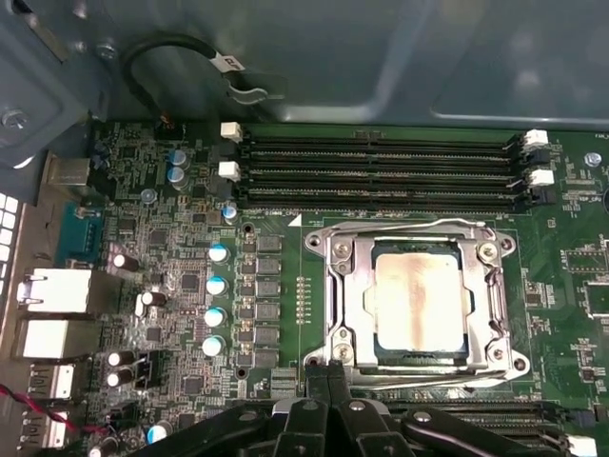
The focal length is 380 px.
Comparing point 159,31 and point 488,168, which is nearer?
point 159,31

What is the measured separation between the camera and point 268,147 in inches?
7.39

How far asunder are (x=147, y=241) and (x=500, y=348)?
16.9cm

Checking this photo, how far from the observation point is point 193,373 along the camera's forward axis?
0.548 feet

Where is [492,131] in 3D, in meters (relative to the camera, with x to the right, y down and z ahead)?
(0.100, -0.053, 0.197)

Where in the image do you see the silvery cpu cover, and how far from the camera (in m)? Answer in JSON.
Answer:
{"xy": [344, 286], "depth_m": 0.172}

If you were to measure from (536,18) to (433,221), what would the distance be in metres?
0.089

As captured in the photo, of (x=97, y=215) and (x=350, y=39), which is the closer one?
(x=350, y=39)

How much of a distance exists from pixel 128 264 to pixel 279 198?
75mm

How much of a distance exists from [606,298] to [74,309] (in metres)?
0.237

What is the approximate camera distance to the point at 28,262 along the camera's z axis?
0.148 meters

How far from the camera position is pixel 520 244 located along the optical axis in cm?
18.5

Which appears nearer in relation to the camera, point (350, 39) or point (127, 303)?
point (350, 39)

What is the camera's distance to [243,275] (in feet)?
0.580

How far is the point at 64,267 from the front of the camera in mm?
166

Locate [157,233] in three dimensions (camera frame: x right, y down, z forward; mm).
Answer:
(-69, 1, 180)

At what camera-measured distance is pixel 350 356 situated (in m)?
0.165

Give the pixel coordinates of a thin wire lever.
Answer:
(409, 226)

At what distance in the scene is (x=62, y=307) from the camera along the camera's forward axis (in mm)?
143
